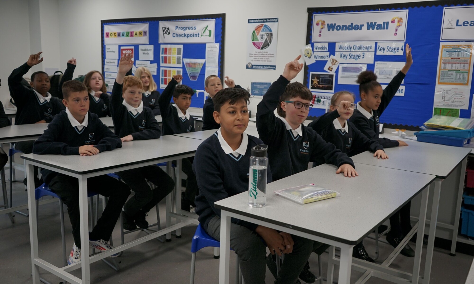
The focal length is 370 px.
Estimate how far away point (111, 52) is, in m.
6.062
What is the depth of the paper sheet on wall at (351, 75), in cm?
405.5
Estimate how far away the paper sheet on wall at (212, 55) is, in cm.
504.7
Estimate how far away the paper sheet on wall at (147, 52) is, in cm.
568.0
